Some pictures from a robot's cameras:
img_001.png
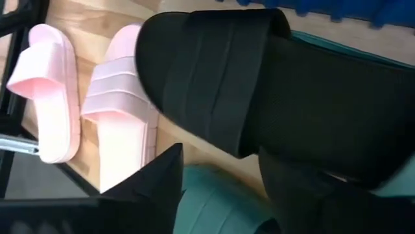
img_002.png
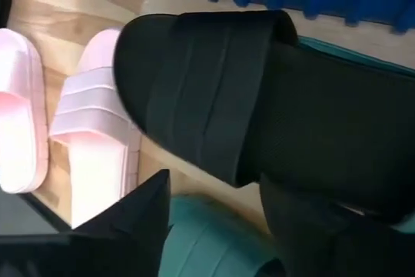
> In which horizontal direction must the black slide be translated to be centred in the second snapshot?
left
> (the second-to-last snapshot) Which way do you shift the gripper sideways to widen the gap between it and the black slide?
left
